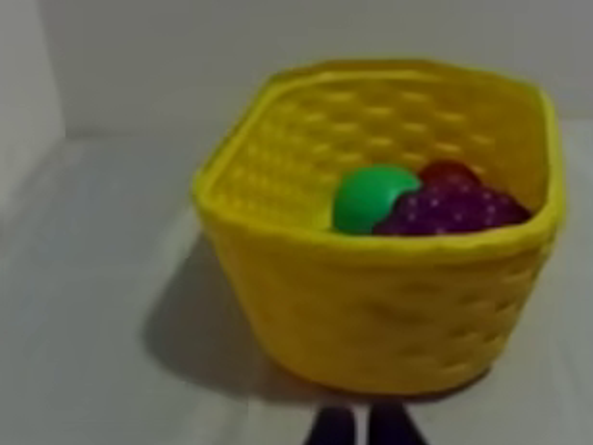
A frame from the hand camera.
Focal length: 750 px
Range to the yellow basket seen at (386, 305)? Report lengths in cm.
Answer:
34.2 centimetres.
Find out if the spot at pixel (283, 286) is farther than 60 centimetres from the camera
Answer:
No.
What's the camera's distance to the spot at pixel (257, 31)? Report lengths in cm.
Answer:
68.2 centimetres.
